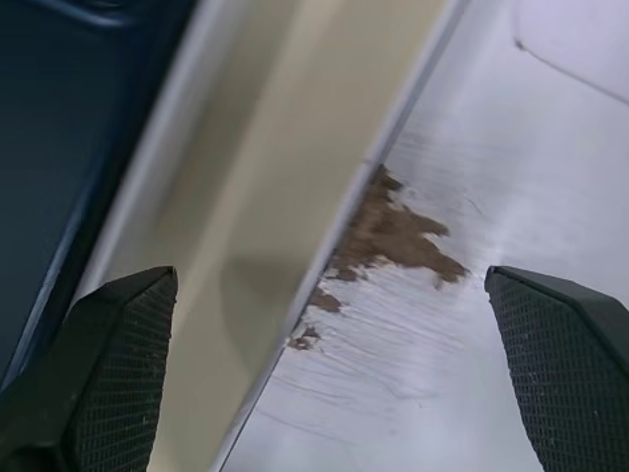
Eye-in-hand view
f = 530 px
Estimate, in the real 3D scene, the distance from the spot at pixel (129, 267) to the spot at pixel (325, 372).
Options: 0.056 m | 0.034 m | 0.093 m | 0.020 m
0.056 m
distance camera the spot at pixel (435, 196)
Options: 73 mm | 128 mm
128 mm
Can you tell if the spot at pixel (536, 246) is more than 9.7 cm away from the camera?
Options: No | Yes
Yes
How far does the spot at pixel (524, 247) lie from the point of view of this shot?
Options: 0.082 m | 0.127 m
0.127 m
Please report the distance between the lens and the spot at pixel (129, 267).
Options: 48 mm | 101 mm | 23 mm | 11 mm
101 mm
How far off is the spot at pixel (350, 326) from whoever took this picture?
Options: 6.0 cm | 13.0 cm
13.0 cm
